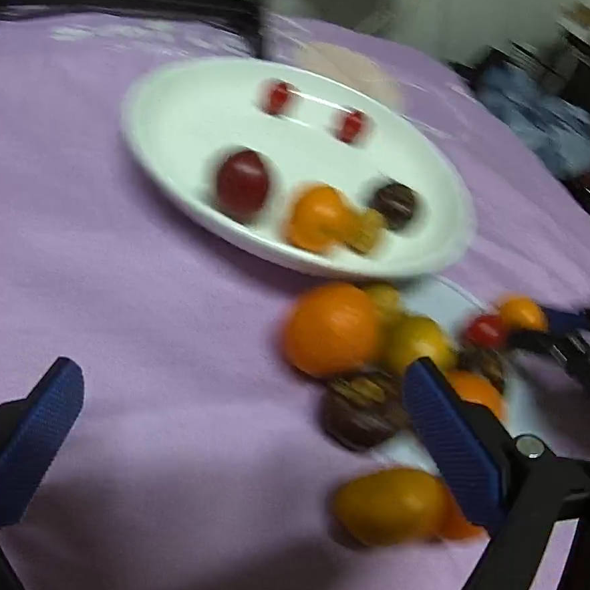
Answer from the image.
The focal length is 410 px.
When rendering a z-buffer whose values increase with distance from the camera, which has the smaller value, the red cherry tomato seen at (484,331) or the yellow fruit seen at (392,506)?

the yellow fruit

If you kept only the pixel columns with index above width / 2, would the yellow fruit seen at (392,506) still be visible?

yes

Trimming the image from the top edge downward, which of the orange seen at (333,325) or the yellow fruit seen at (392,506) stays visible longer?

the yellow fruit

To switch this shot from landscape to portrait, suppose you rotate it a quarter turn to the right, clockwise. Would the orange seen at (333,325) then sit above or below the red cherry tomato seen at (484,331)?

above

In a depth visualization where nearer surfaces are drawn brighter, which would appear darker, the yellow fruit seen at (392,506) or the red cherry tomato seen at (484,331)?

the red cherry tomato

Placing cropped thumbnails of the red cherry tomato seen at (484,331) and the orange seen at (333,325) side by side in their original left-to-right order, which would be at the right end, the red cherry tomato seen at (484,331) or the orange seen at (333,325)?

the red cherry tomato

